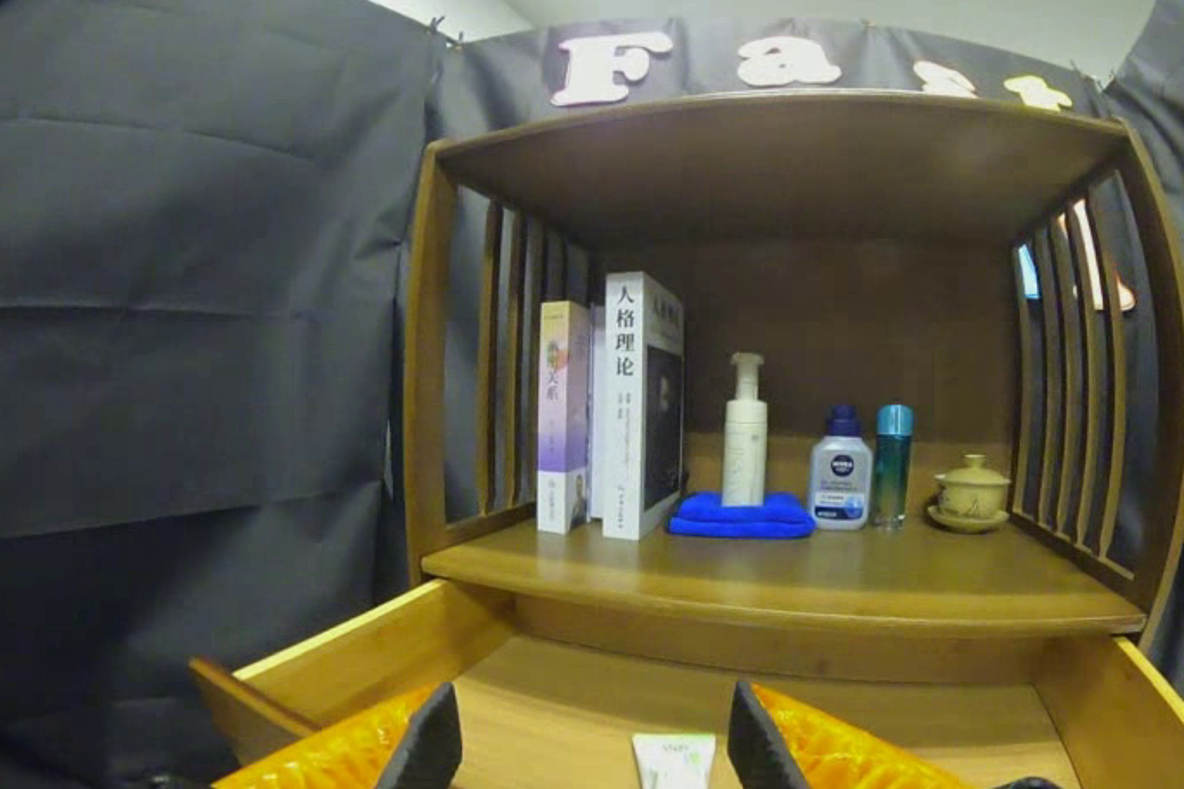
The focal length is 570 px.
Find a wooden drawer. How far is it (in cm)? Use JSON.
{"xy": [1010, 708], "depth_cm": 32.0}
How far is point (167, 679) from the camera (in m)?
0.615
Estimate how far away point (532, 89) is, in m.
0.967
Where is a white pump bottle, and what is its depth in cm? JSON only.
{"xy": [748, 414], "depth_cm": 55.8}
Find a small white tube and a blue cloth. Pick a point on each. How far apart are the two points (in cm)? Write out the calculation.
Small white tube: at (672, 751), depth: about 32.2 cm
Blue cloth: at (772, 521), depth: about 50.0 cm
Gap across the image: about 18.8 cm
Depth gap = 50.0 - 32.2 = 17.8 cm
Distance = sqrt(gap across the image^2 + depth gap^2) = sqrt(18.8^2 + 17.8^2) = 25.9 cm
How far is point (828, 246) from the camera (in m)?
0.600
